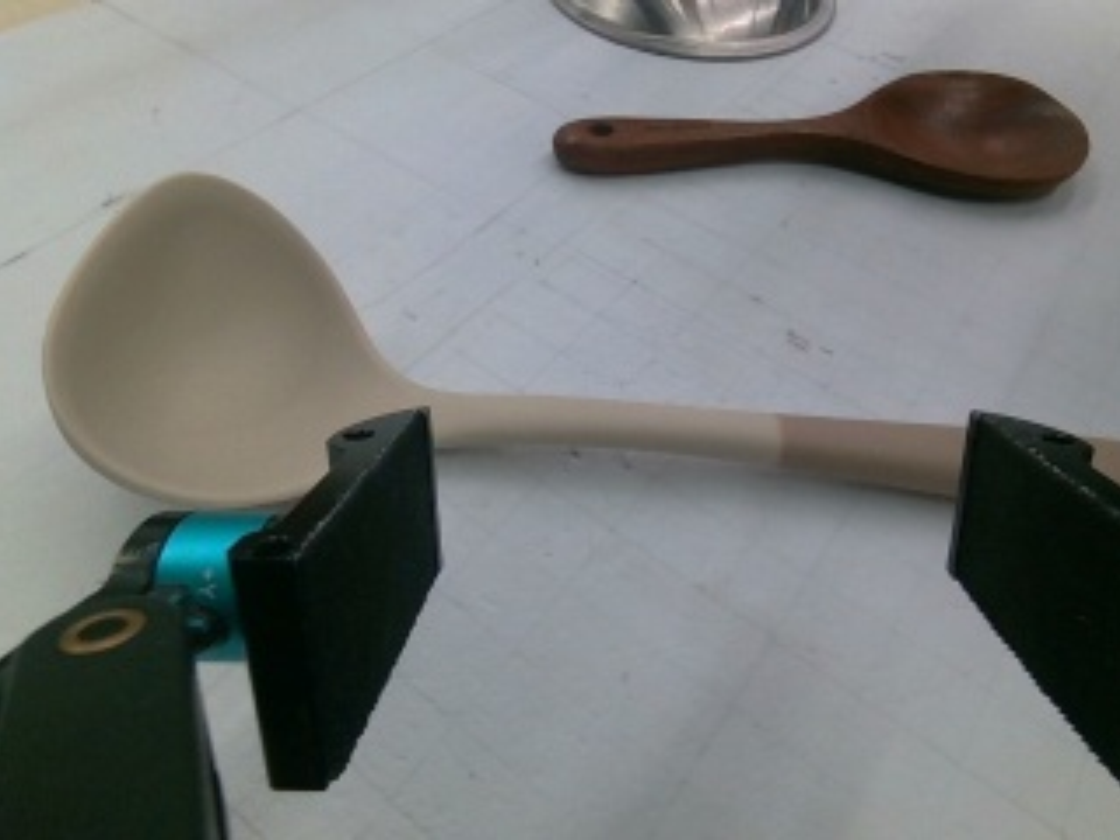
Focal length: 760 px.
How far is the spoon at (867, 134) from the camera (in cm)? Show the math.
Physical size ≈ 21.3 cm
Edges: (554, 134), (1086, 134)
Size in the image = 1086 − 554 = 532 px
Depth = focal length × physical size / size in the image = 760 × 21.3 / 532 = 30.4 cm
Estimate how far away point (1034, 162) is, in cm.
29.5
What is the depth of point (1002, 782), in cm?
16.7
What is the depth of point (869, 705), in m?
0.175
